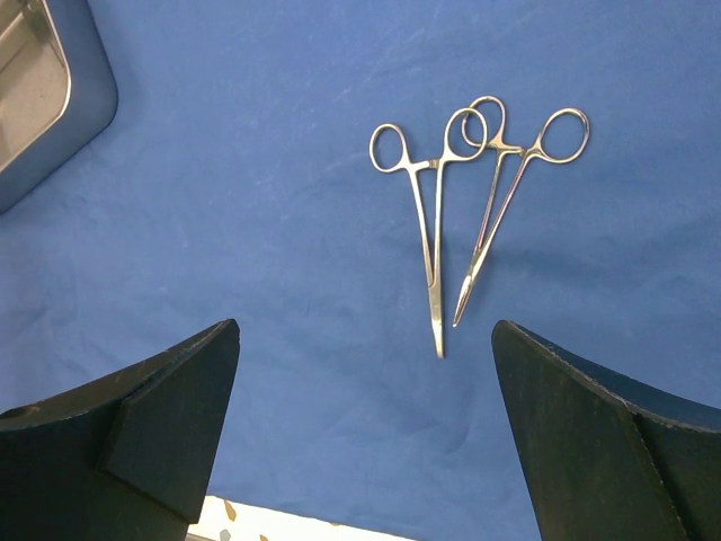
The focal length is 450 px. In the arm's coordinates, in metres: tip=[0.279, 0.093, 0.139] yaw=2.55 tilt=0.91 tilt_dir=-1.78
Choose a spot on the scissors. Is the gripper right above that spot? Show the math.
Scissors: pixel (448, 154)
Going straight down, the gripper lands at: (455, 298)
Gap right in the image ~ -0.004 m
Gap up in the image ~ 0.081 m
Image right, in the arm's axes = (cos(yaw), sin(yaw)) = (cos(2.55), sin(2.55)) = (-0.830, 0.558)
Image up, in the arm's axes = (-sin(yaw), cos(yaw)) = (-0.558, -0.830)
Move = gap right * image right + gap up * image up = -0.004 * (-0.830, 0.558) + 0.081 * (-0.558, -0.830) = (-0.042, -0.069) m
New position = tip + move = (0.279, 0.093) + (-0.042, -0.069) = (0.237, 0.024) m
Distance to move = sqrt((-0.042)**2 + (-0.069)**2) = 0.081 m
Lined up (within 0.02 m)? 0.081 >= 0.02, so no
